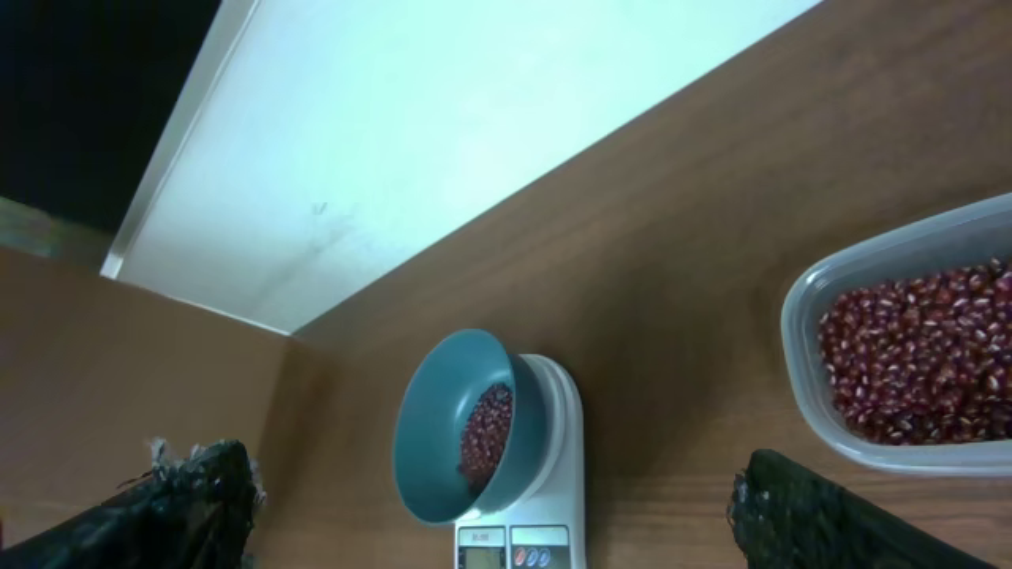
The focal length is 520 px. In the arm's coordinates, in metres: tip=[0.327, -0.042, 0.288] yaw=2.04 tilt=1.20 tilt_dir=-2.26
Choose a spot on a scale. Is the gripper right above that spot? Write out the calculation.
Scale: pixel (522, 536)
Where the gripper would land: below the image
Offset right in the image ≈ -0.267 m
Offset up in the image ≈ 0.044 m
Image right, in the arm's axes = (cos(yaw), sin(yaw)) = (cos(2.04), sin(2.04)) = (-0.452, 0.892)
Image up, in the arm's axes = (-sin(yaw), cos(yaw)) = (-0.892, -0.452)
Move = offset right × image right + offset up × image up = -0.267 × (-0.452, 0.892) + 0.044 × (-0.892, -0.452) = (0.081, -0.258) m
Target = tip + move = (0.327, -0.042) + (0.081, -0.258) = (0.408, -0.300) m
Length of the move = √(0.081² + (-0.258)²) = 0.270 m
Lined up (within 0.02 m)? 0.270 ≥ 0.02, so no
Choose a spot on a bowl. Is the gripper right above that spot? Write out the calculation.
Bowl: pixel (468, 364)
Where the gripper would land: below the image
Offset right in the image ≈ -0.288 m
Offset up in the image ≈ 0.197 m
Image right, in the arm's axes = (cos(yaw), sin(yaw)) = (cos(2.04), sin(2.04)) = (-0.452, 0.892)
Image up, in the arm's axes = (-sin(yaw), cos(yaw)) = (-0.892, -0.452)
Move = offset right × image right + offset up × image up = -0.288 × (-0.452, 0.892) + 0.197 × (-0.892, -0.452) = (-0.046, -0.346) m
Target = tip + move = (0.327, -0.042) + (-0.046, -0.346) = (0.281, -0.388) m
Length of the move = √((-0.046)² + (-0.346)²) = 0.349 m
Lined up (within 0.02 m)? 0.349 ≥ 0.02, so no
